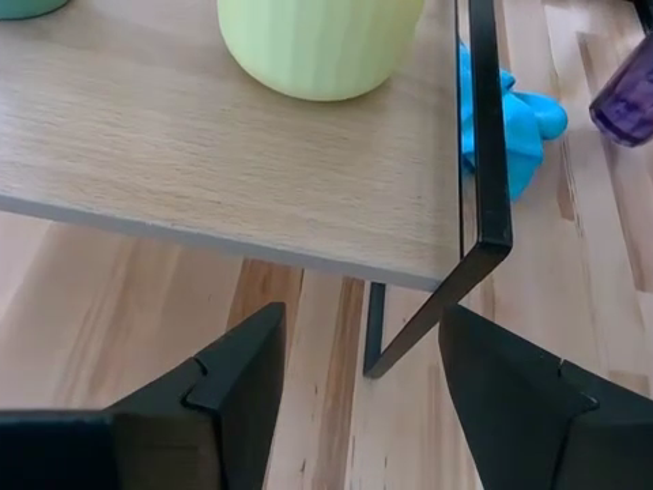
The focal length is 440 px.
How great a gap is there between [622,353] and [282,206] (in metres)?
0.298

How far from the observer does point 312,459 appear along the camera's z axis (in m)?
0.257

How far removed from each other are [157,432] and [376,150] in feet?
0.522

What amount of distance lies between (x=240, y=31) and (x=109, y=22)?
72 mm

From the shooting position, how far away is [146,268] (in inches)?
11.71

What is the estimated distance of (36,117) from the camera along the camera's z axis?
0.555 feet

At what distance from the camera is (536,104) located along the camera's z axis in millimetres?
396

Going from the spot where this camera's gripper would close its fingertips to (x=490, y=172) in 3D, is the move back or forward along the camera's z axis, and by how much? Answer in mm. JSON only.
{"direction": "forward", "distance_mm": 33}

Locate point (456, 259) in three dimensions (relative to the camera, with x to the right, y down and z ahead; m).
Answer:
(0.049, 0.005, 0.165)

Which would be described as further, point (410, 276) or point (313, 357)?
point (313, 357)

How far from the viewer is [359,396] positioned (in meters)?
0.279

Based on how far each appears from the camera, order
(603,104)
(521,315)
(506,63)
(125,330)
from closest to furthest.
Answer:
(125,330) < (521,315) < (603,104) < (506,63)

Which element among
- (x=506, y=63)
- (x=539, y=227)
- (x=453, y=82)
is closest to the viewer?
(x=453, y=82)

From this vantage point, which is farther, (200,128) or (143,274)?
(143,274)

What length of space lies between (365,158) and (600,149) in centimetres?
35.3

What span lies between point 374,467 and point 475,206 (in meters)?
0.190

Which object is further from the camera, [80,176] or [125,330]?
[125,330]

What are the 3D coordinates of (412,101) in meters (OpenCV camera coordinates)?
(0.040, -0.066, 0.202)

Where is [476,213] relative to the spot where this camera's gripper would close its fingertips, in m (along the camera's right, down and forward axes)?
(0.035, -0.030, 0.026)

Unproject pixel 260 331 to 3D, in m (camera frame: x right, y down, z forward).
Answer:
(-0.013, 0.017, 0.086)

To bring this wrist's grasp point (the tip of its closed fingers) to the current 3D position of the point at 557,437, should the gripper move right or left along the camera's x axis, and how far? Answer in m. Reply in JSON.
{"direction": "right", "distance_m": 0.021}

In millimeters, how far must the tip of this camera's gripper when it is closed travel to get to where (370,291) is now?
206

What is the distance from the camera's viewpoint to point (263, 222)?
0.161 m

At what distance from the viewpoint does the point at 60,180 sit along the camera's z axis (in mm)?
158

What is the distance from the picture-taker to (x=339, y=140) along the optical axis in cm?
18.5

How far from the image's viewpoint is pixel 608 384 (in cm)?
6.6

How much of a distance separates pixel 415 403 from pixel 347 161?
6.96 inches
